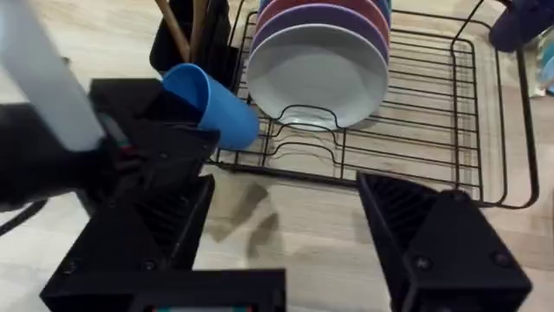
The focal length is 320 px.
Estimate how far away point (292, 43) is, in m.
0.364
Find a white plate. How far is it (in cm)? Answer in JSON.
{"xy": [320, 73], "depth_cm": 39.4}
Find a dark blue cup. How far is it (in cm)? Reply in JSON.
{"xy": [519, 22], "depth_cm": 45.6}
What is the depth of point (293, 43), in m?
0.363
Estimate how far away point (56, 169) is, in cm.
17.0
